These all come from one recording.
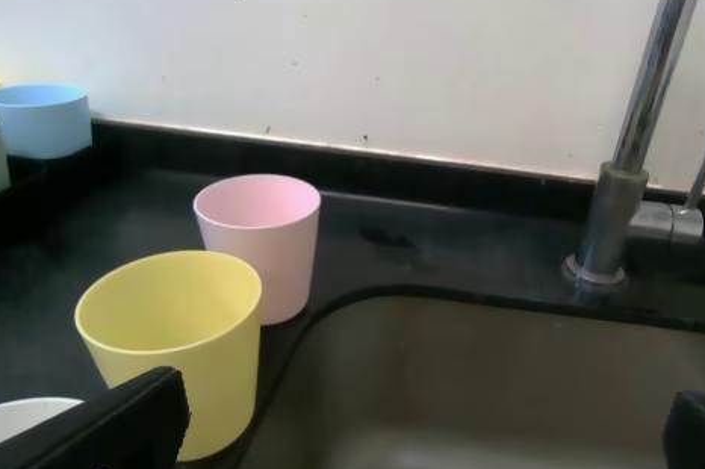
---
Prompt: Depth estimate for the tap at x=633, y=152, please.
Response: ~376 millimeters

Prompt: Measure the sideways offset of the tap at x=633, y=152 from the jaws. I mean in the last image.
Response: Right: 152 millimeters

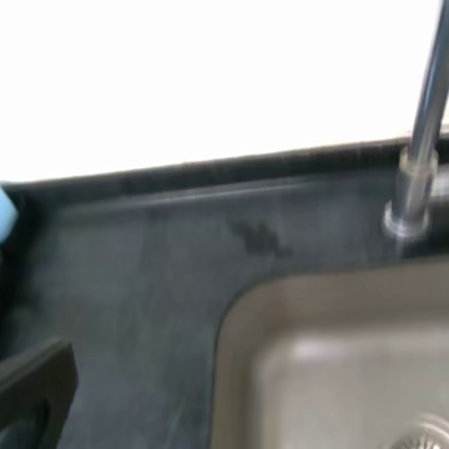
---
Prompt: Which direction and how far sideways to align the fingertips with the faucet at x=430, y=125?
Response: Right: 136 millimeters

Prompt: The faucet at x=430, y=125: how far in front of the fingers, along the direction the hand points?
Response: ~297 millimeters

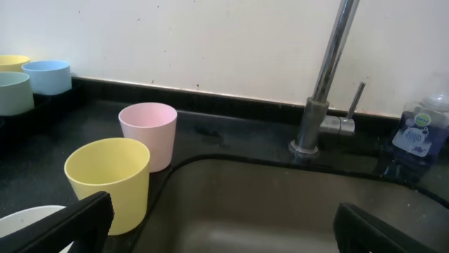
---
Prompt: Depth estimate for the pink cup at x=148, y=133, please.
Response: ~292 millimeters

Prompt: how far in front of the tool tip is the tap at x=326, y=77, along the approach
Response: ~290 millimeters

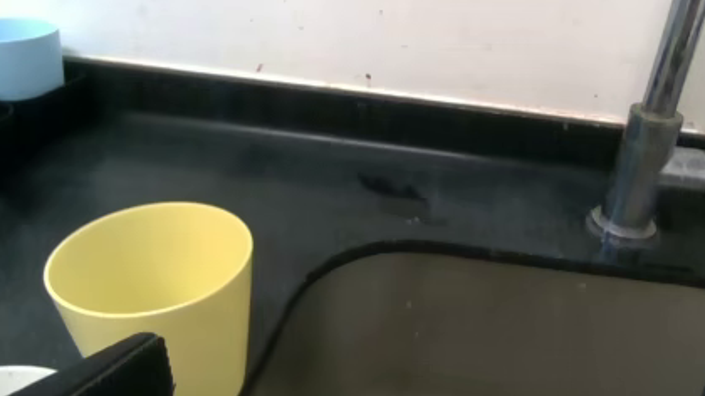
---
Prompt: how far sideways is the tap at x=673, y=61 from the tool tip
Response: Right: 152 millimeters

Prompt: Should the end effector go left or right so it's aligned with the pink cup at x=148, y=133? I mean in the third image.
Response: Left

